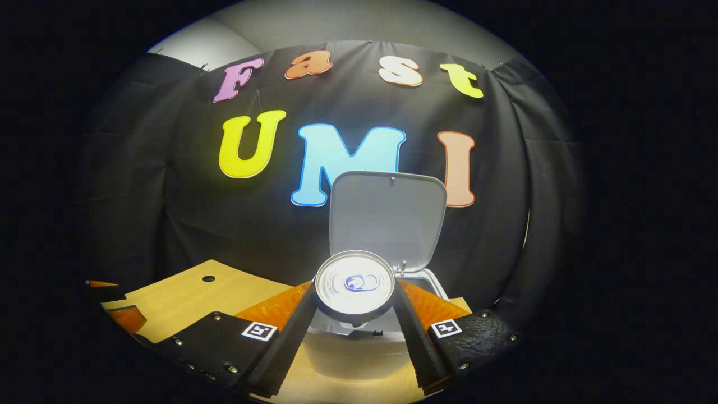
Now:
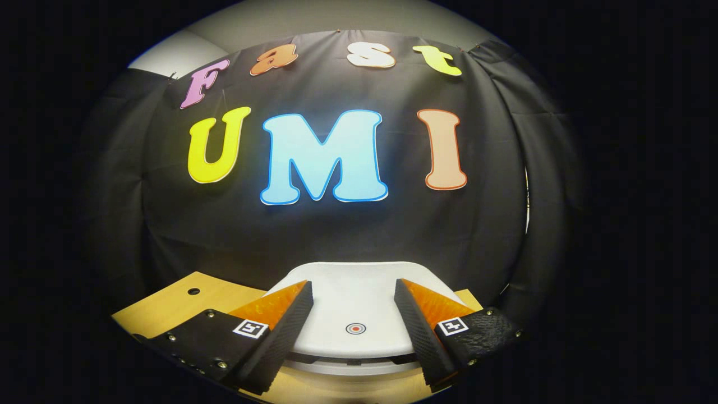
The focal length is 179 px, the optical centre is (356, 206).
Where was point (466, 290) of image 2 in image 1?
[461, 299]
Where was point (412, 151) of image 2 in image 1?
[430, 169]
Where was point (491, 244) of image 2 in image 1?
[490, 259]
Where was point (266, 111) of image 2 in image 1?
[300, 118]
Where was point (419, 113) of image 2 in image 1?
[440, 135]
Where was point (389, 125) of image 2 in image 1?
[412, 145]
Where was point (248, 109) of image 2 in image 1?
[283, 112]
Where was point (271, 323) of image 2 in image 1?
on the gripper
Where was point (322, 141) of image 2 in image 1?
[351, 153]
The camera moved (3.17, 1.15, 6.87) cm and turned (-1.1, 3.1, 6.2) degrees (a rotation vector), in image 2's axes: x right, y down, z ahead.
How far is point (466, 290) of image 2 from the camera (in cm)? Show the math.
Same point in image 1: (461, 299)
Lens distortion: too large to triangulate
Estimated depth ≈ 51.8 cm
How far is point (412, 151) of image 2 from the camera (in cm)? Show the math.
Same point in image 1: (430, 169)
Lens distortion: too large to triangulate
Estimated depth ≈ 47.4 cm
